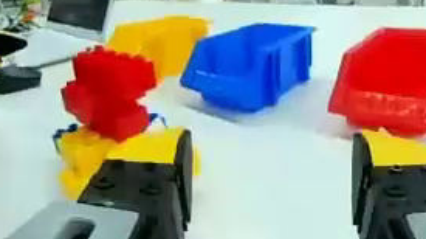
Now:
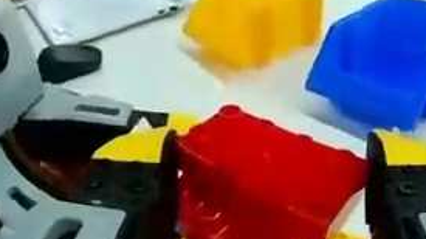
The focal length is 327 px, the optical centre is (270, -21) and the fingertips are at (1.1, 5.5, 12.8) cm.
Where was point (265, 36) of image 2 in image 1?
[159, 57]
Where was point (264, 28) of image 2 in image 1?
[157, 51]
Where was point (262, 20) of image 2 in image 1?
[156, 45]
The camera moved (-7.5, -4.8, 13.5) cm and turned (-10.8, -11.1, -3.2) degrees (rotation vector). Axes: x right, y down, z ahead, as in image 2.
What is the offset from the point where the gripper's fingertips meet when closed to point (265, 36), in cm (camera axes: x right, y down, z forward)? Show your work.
Match in image 1: (159, 57)
Lens distortion: too large to triangulate
Estimated depth ≈ 39.4 cm
Right of the camera = (x - centre x) · depth / focal length = (265 - 270) · 39.4 / 327 = -0.6 cm
Down from the camera = (y - centre y) · depth / focal length = (36 - (-21)) · 39.4 / 327 = 6.9 cm
From the fingertips = (right, down, depth) - fingertips = (-0.6, 6.9, 39.4) - (1.1, 5.5, 12.8) = (-1.7, 1.4, 26.6) cm
If I closed now, would that point be between the fingertips? no
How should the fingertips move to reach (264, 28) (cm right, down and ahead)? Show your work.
Match in image 1: (157, 51)
Lens distortion: too large to triangulate
Estimated depth ≈ 38.9 cm
Right of the camera ≈ -0.8 cm
Down from the camera ≈ 6.0 cm
From the fingertips = (right, down, depth) - fingertips = (-0.8, 6.0, 38.9) - (1.1, 5.5, 12.8) = (-1.9, 0.5, 26.1) cm
If I closed now, would that point be between the fingertips? no
